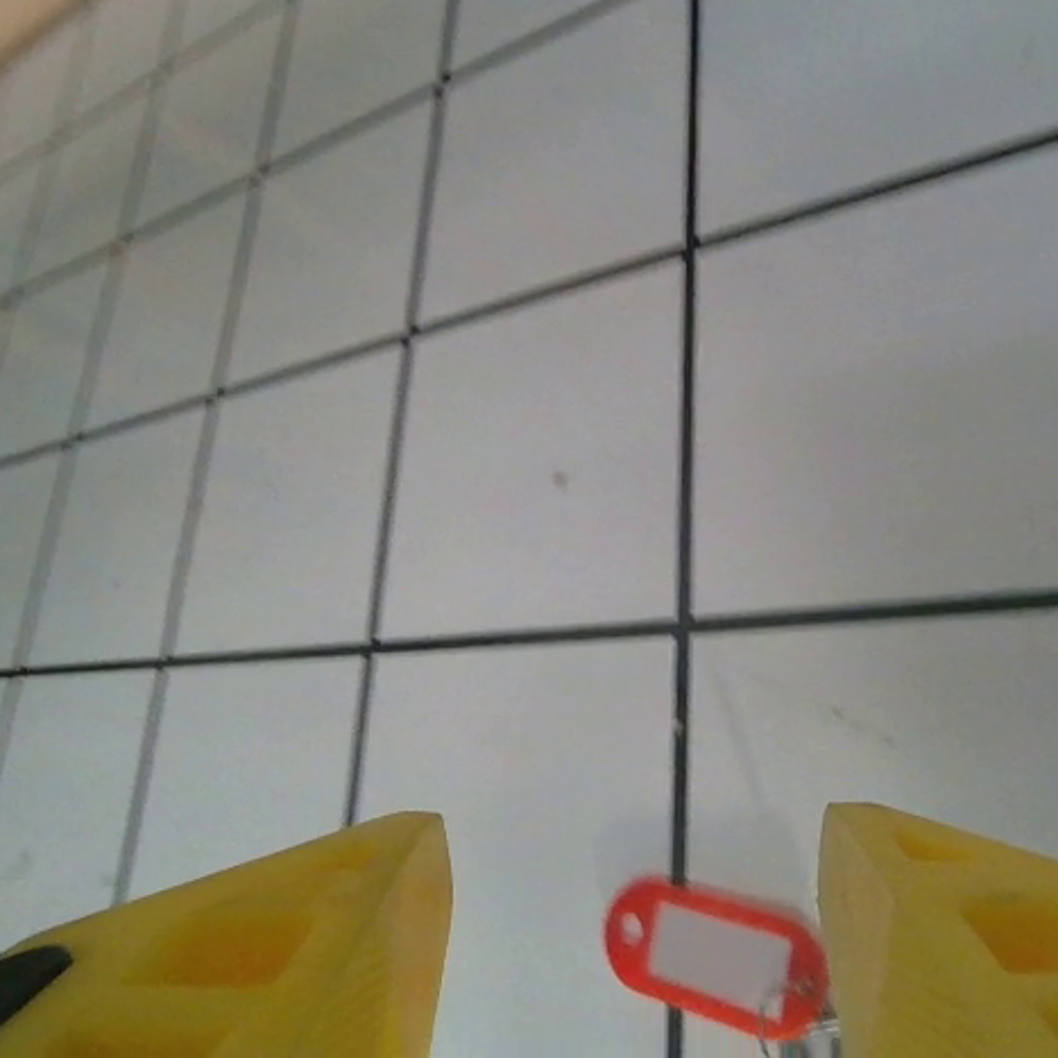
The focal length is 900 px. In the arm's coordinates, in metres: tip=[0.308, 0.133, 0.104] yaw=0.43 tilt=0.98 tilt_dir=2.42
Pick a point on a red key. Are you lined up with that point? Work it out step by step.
Red key: at (714, 959)
Spot straight below the gripper: (893, 868)
Gap right in the image ~ -0.037 m
Gap up in the image ~ -0.016 m
Image right, in the arm's axes = (cos(yaw), sin(yaw)) = (cos(0.43), sin(0.43)) = (0.909, 0.417)
Image up, in the arm's axes = (-sin(yaw), cos(yaw)) = (-0.417, 0.909)
Move = gap right * image right + gap up * image up = -0.037 * (0.909, 0.417) + (-0.016) * (-0.417, 0.909) = (-0.027, -0.030) m
New position = tip + move = (0.308, 0.133) + (-0.027, -0.030) = (0.281, 0.103) m
Length of the move = sqrt((-0.027)**2 + (-0.030)**2) = 0.040 m
Lined up (within 0.02 m)? 0.040 >= 0.02, so no
